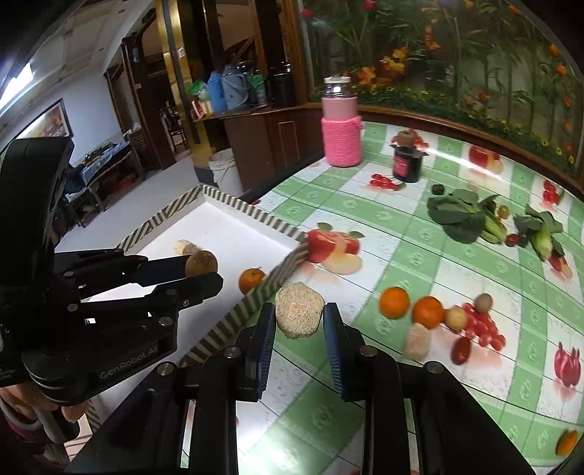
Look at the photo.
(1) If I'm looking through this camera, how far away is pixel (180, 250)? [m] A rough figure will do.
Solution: 0.25 m
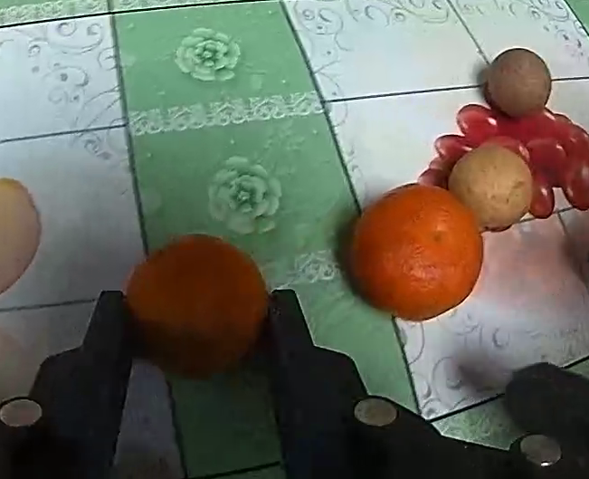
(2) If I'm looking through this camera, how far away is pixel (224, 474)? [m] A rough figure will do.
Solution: 0.12 m
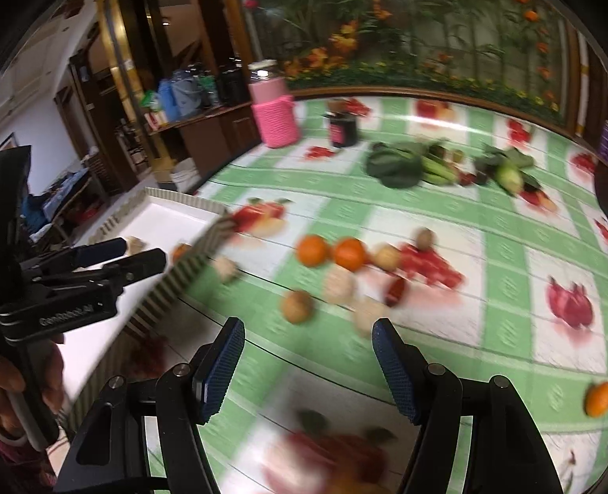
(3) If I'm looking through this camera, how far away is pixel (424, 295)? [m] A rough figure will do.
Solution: 0.18 m
